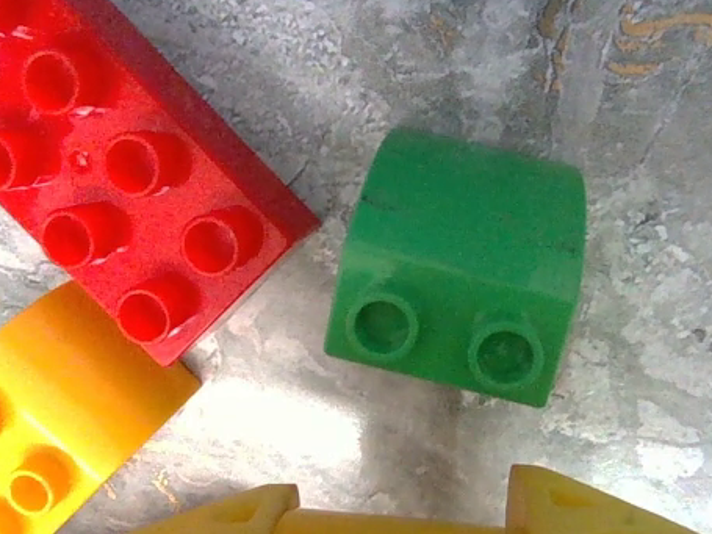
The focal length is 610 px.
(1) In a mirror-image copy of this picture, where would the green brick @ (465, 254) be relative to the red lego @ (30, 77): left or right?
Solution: Left
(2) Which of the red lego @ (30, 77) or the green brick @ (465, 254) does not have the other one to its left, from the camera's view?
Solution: The red lego
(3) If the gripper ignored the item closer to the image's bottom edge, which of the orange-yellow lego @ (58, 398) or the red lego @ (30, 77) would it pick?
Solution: The red lego
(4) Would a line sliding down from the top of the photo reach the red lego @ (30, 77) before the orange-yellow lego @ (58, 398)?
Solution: Yes
